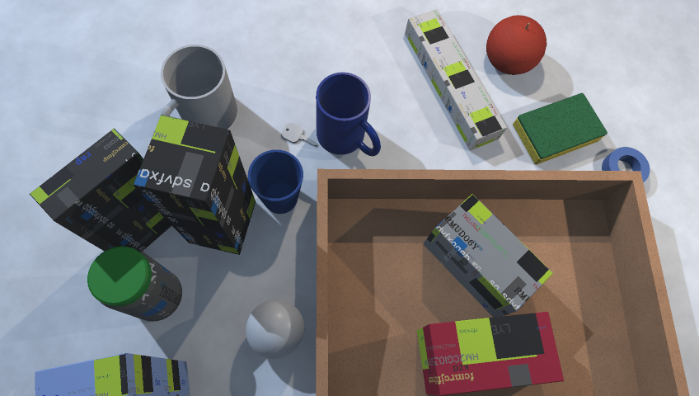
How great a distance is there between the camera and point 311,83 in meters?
0.742

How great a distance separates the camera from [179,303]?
0.621 meters

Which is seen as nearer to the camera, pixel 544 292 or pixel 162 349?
pixel 162 349

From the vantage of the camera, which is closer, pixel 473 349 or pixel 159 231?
pixel 473 349

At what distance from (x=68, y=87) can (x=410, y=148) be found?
48.5 cm

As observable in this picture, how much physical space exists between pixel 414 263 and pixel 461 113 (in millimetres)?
214

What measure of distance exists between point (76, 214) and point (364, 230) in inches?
13.15

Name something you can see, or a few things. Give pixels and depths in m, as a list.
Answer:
- cup [276,180]: 0.678 m
- sponge [559,128]: 0.710 m
- box [487,258]: 0.587 m

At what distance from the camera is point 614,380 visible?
2.048ft

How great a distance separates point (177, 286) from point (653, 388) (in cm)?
56.5

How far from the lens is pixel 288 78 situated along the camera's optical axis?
0.743 meters

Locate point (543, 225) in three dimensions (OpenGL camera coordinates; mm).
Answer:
(258, -37, -686)

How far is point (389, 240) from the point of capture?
2.190 ft

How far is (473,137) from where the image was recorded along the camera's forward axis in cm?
69.2

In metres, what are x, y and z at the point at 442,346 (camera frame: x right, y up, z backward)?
(0.099, -0.158, -0.553)

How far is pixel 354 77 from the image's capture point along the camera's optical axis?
25.02 inches

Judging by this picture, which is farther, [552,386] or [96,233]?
[552,386]

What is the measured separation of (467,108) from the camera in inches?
27.58
